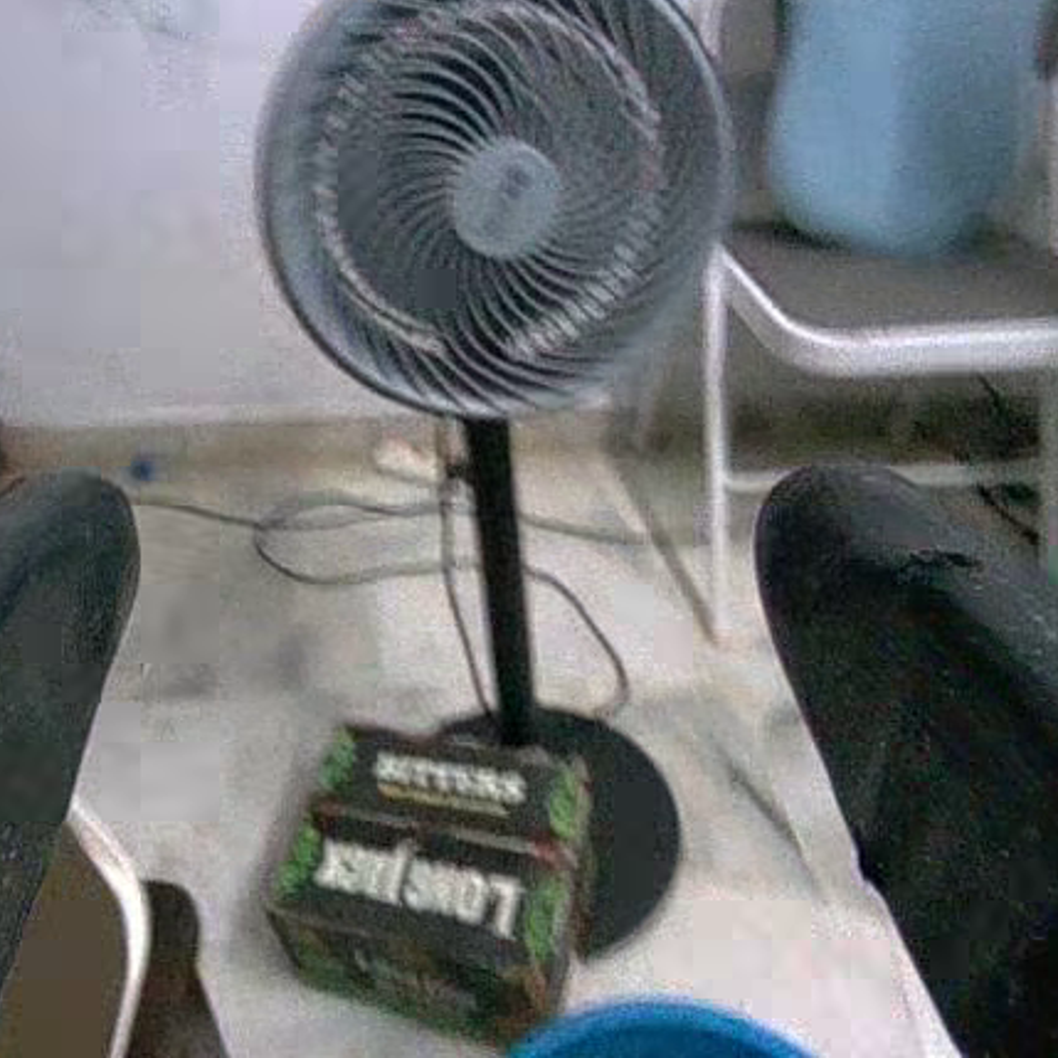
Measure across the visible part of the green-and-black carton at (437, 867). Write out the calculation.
Real size ≈ 22.0 cm
Edges: (397, 1008), (472, 745)
Apparent size = √((472 - 397)² + (1008 - 745)²) = 273 px
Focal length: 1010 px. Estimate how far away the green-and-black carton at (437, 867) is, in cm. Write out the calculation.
Depth = focal length · real size / apparent size = 1010 · 22.0 / 273 = 81.4 cm
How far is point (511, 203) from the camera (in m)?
0.544
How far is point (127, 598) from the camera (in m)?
0.102
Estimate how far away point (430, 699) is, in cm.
109.8
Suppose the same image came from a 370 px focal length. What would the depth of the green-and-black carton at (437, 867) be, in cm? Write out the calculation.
Depth = focal length · real size / apparent size = 370 · 22.0 / 273 = 29.8 cm
